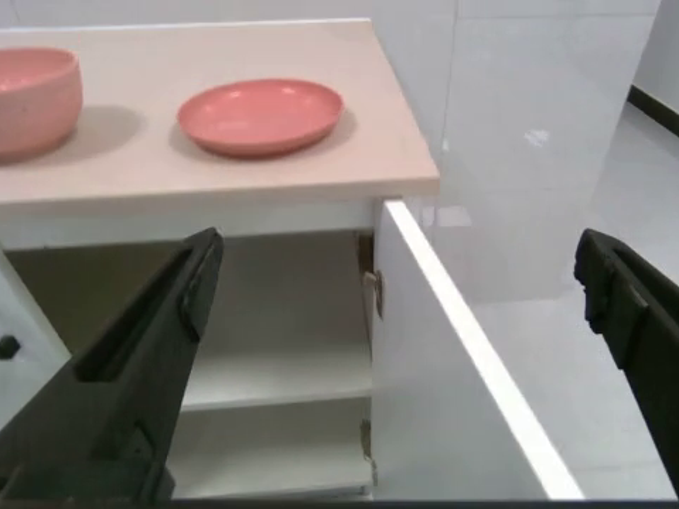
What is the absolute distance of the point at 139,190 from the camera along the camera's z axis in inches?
15.75

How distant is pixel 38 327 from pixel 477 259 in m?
1.025

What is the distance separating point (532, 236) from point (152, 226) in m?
1.054

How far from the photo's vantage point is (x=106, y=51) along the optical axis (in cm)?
72.2

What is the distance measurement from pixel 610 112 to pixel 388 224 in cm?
84.4

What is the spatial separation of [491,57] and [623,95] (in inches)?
12.33

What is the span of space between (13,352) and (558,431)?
0.973 m

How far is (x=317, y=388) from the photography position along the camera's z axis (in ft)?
2.136

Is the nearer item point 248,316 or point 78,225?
point 78,225

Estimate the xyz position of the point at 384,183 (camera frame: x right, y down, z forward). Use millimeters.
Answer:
(38, -61, 396)

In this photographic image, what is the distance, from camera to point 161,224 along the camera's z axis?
412 mm

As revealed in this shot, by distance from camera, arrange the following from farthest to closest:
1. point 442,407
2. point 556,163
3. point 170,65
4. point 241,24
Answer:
point 556,163
point 241,24
point 170,65
point 442,407

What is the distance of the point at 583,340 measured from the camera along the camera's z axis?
43.91 inches

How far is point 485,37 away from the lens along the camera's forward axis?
0.869 m

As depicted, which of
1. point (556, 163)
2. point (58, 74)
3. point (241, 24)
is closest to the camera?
point (58, 74)

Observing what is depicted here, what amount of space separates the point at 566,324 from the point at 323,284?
0.712 meters

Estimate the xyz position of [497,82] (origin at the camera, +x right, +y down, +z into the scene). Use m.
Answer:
(0.322, -0.352, 0.928)

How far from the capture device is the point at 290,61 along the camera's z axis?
651 millimetres

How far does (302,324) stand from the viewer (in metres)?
0.738

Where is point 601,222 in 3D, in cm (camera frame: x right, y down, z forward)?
(84.1, -10.2, 143.3)

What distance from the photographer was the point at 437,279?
332 millimetres

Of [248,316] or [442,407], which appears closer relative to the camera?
[442,407]

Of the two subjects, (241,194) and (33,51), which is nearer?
(241,194)
